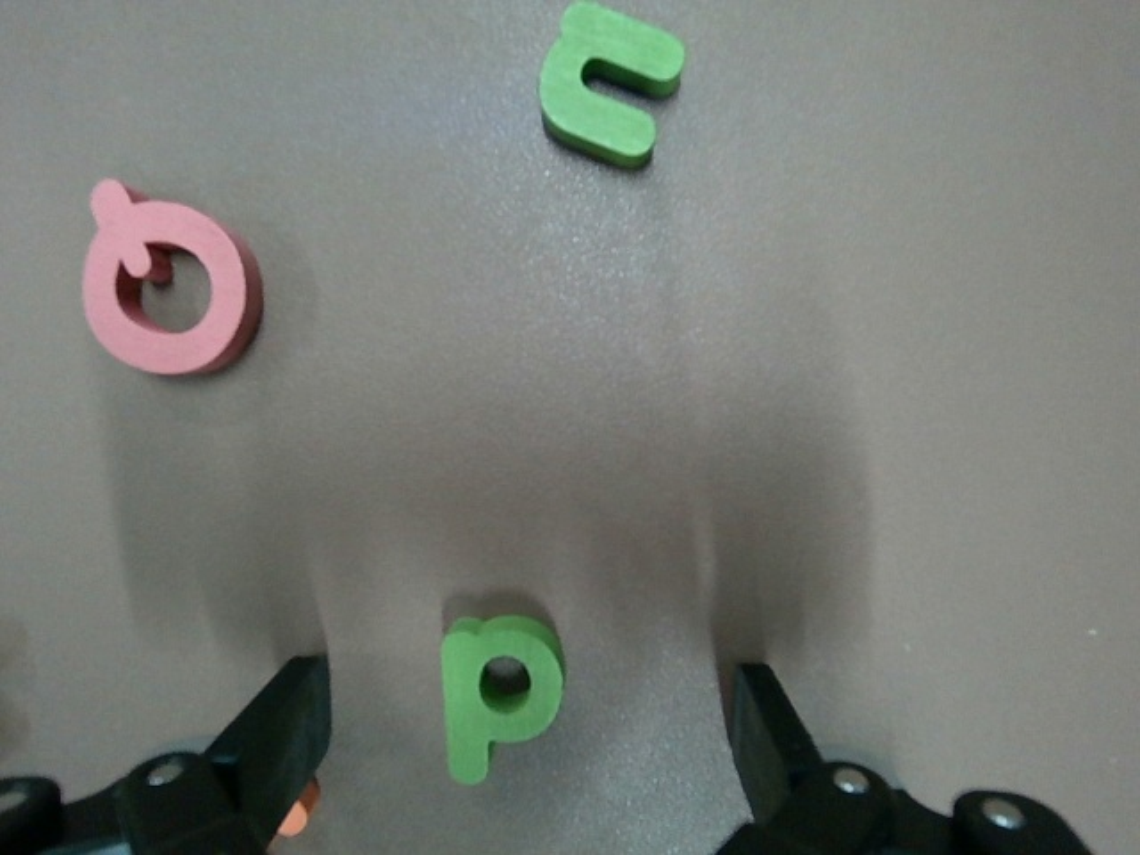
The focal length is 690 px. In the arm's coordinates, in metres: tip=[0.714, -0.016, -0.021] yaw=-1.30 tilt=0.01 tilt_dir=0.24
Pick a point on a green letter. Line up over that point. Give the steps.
Green letter: at (485, 716)
Where the gripper would land: (532, 695)
Error right in the picture ≈ -0.007 m
Error up in the picture ≈ 0.007 m (measured parallel to the ground, though from here the point appears below the landing spot)
Picture right, in the arm's axes = (cos(yaw), sin(yaw)) = (cos(-1.30), sin(-1.30)) = (0.267, -0.964)
Picture up, in the arm's axes = (-sin(yaw), cos(yaw)) = (0.964, 0.267)
Move = error right × picture right + error up × picture up = -0.007 × (0.267, -0.964) + 0.007 × (0.964, 0.267) = (0.005, 0.009) m
Goal = tip + move = (0.714, -0.016) + (0.005, 0.009) = (0.719, -0.007) m
Distance to move = √(0.005² + 0.009²) = 0.010 m
Lined up already (within 0.02 m)? 0.010 < 0.02, so yes
